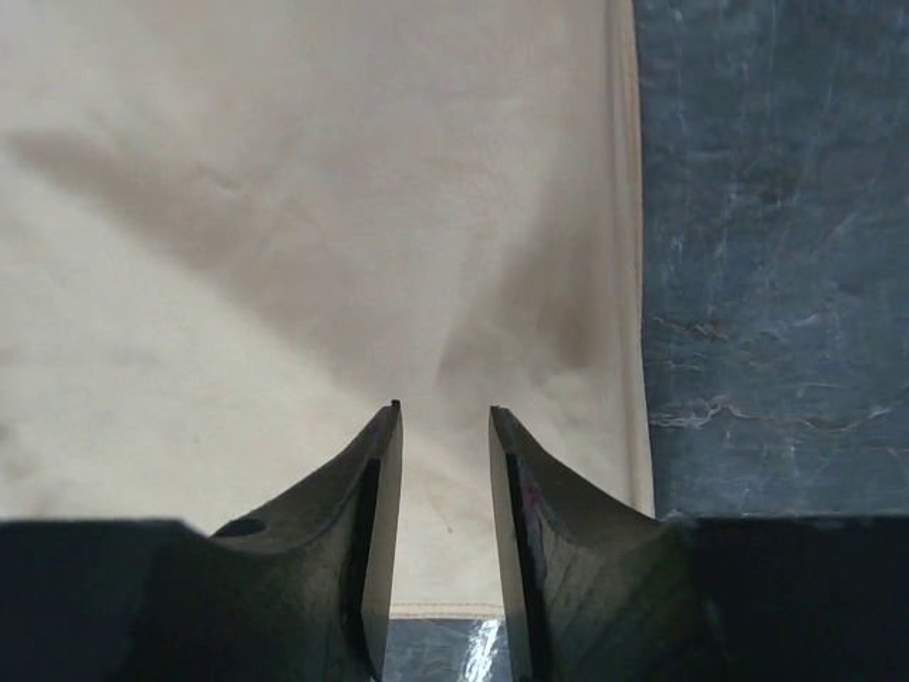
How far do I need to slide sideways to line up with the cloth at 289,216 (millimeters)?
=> left by 47 millimeters
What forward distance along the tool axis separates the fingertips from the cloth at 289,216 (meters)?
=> 0.057 meters
